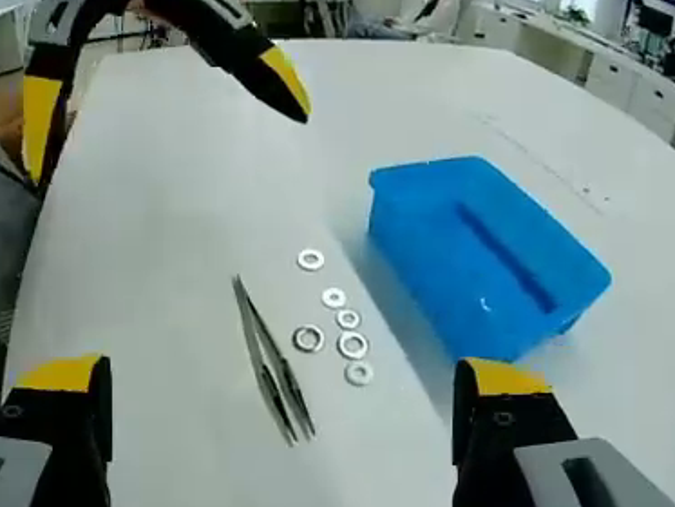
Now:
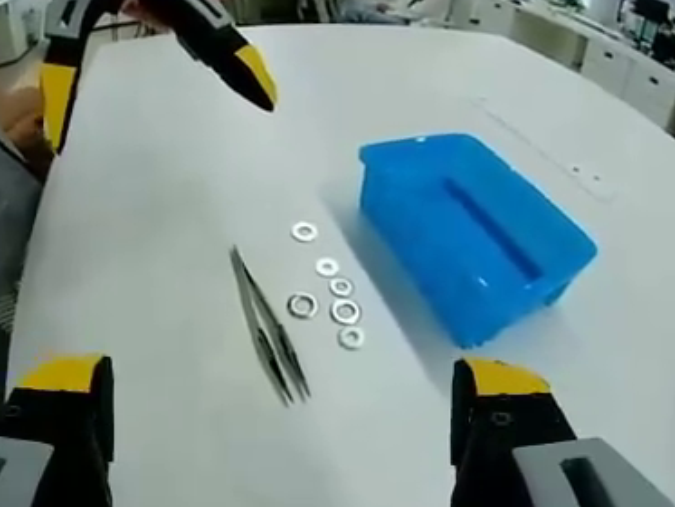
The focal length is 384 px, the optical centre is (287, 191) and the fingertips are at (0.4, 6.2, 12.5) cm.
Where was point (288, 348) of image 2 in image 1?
[293, 384]
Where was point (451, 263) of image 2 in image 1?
[462, 292]
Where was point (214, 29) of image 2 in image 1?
[234, 30]
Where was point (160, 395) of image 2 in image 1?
[160, 427]
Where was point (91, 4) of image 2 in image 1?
[84, 6]
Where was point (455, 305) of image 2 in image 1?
[465, 335]
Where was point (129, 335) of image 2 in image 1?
[129, 363]
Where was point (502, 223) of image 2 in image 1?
[514, 251]
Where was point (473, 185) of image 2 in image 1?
[485, 210]
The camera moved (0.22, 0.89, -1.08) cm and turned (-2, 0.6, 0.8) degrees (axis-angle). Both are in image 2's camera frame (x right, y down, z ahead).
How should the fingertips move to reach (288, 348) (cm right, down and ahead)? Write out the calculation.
Same point in image 1: (293, 384)
Lens distortion: too large to triangulate
Depth ≈ 20.7 cm
Right of the camera ≈ 0.1 cm
Down from the camera ≈ 9.0 cm
From the fingertips = (right, down, depth) - fingertips = (0.1, 9.0, 20.7) - (0.4, 6.2, 12.5) = (-0.3, 2.8, 8.2) cm
If I closed now, would that point be between the fingertips? no
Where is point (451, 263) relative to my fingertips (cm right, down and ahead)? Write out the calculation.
Same point in image 1: (462, 292)
Lens distortion: too large to triangulate
Depth ≈ 20.7 cm
Right of the camera ≈ 9.6 cm
Down from the camera ≈ 4.2 cm
From the fingertips = (right, down, depth) - fingertips = (9.6, 4.2, 20.7) - (0.4, 6.2, 12.5) = (9.2, -2.0, 8.2) cm
If I closed now, would that point be between the fingertips? no
